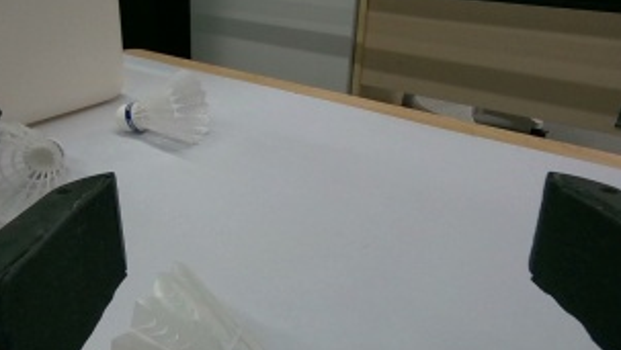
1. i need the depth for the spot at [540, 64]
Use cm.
The estimated depth of the spot at [540, 64] from the camera is 131.2 cm.
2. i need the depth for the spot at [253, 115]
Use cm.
The estimated depth of the spot at [253, 115] from the camera is 45.3 cm.
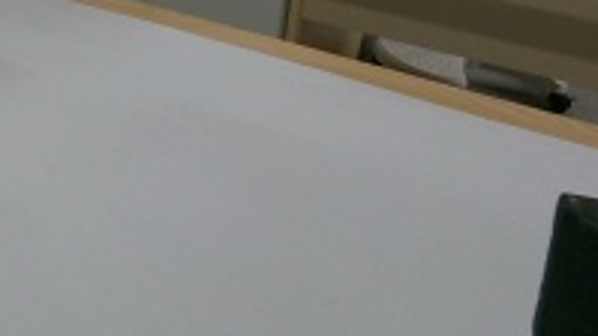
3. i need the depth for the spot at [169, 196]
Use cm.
The estimated depth of the spot at [169, 196] from the camera is 30.0 cm.
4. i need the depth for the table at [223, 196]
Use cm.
The estimated depth of the table at [223, 196] from the camera is 30.7 cm.
